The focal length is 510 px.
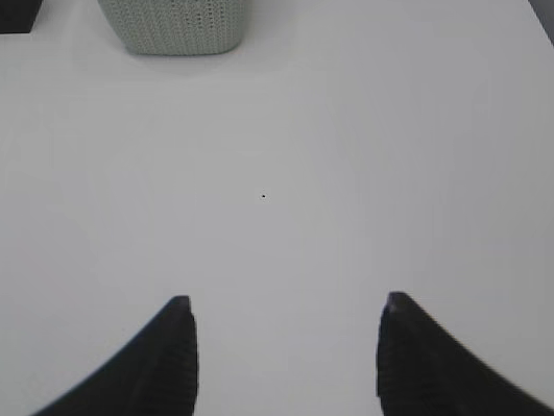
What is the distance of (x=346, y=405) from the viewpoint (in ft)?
1.05

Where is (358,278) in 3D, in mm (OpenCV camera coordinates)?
(59, 51, 370)

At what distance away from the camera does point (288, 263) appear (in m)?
0.38

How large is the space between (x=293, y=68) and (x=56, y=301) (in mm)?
303

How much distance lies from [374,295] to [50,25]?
1.458 ft

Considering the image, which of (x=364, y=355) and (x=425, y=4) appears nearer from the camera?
(x=364, y=355)

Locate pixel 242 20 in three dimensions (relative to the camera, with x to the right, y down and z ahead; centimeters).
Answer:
(-3.4, -18.5, 50.4)

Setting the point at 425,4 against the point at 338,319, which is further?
the point at 425,4

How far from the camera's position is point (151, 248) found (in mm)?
387

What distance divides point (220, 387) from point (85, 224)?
0.549 ft

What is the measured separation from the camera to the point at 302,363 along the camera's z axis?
0.34m

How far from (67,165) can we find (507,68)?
42.3 cm

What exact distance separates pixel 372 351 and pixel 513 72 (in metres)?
0.33

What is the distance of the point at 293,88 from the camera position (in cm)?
49.1

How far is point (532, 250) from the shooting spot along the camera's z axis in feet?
1.25

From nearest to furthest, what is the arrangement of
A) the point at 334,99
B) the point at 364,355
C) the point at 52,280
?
the point at 364,355 < the point at 52,280 < the point at 334,99

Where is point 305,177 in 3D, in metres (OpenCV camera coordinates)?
(0.024, -0.025, 0.425)

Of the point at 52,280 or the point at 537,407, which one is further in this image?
the point at 52,280

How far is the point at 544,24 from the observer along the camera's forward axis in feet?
2.03

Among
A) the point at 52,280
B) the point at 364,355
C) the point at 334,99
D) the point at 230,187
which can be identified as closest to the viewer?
the point at 364,355

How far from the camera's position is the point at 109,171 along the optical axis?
16.98 inches

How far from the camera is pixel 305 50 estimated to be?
52.5cm

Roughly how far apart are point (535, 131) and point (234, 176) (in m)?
0.27
